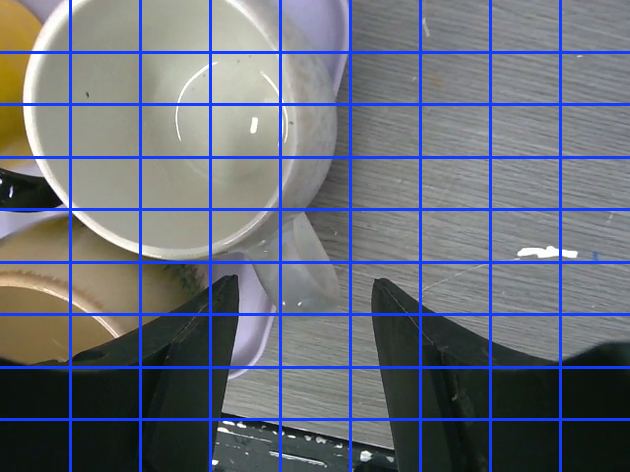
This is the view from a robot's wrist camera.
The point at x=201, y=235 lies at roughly 12 cm from the camera.
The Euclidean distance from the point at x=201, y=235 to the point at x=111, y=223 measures 3 cm.
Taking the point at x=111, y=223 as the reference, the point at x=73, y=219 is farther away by 4 cm.
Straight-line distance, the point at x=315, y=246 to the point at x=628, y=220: 17 cm.
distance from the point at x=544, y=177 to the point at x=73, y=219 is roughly 22 cm
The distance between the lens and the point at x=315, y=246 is 14 cm.
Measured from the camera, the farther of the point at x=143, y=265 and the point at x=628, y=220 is the point at x=628, y=220.
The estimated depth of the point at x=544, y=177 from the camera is 19 cm.
